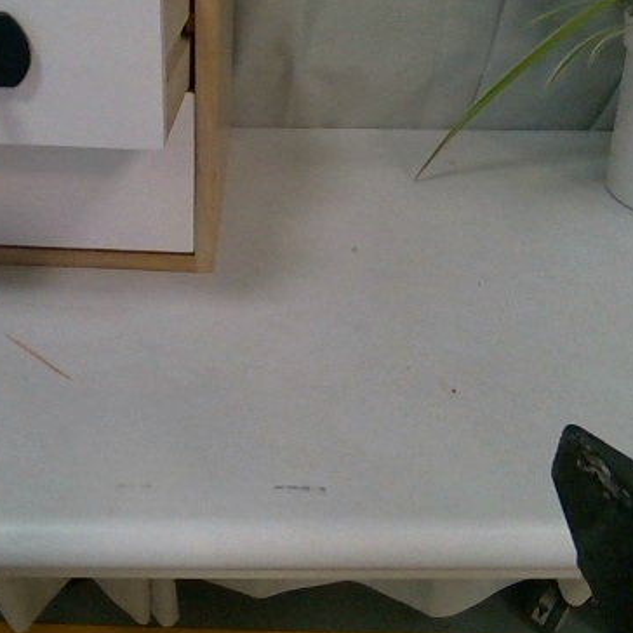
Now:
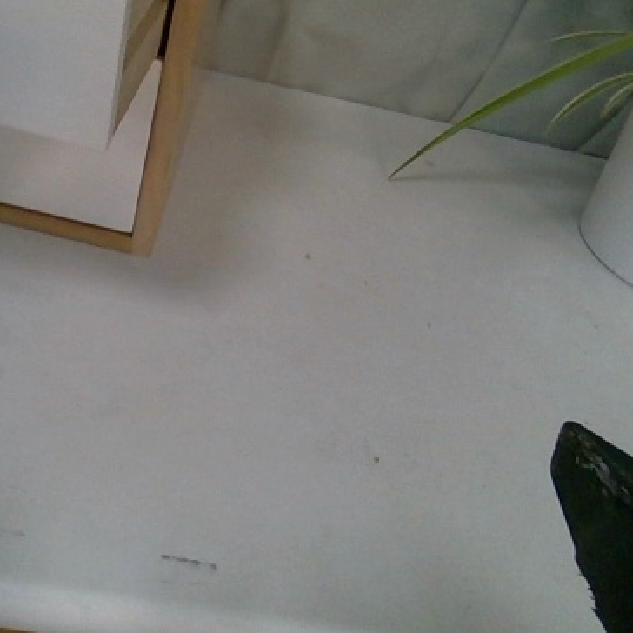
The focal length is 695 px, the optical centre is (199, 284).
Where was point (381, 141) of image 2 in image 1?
[402, 153]
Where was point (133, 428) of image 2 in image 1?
[227, 398]
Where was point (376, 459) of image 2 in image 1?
[452, 391]
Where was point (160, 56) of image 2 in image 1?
[191, 90]
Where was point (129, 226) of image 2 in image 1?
[191, 247]
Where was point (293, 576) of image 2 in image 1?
[395, 487]
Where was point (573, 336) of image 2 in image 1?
[619, 272]
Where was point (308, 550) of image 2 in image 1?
[405, 466]
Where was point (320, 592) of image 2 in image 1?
[423, 496]
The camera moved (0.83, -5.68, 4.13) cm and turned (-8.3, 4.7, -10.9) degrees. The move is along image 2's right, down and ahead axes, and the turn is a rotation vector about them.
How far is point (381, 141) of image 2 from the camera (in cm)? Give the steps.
Same point in image 1: (402, 153)
Lens distortion: small
With the camera's turn undone = (402, 153) rotated by (8.3, -4.7, 10.9) degrees = (378, 86)
Disparity in y = 86 - 141 = -55 px
Pixels from centre = 86 - 284 = -198 px
Depth = (focal length * move down - pixels from centre * move ahead) / disparity = (695 * (-5.68) - (-198) * 4.13) / (-55) = (-3947.6 - (-817.74)) / (-55) = -3129.86 / (-55) = 56.9 cm
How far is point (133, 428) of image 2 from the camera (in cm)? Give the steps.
Same point in image 1: (227, 398)
Lens distortion: small
With the camera's turn undone = (227, 398) rotated by (8.3, -4.7, 10.9) degrees = (158, 295)
Disparity in y = 295 - 428 = -133 px
Pixels from centre = 295 - 284 = 11 px
Depth = (focal length * move down - pixels from centre * move ahead) / disparity = (695 * (-5.68) - 11 * 4.13) / (-133) = (-3947.6 - 45.43) / (-133) = -3993.03 / (-133) = 30.0 cm
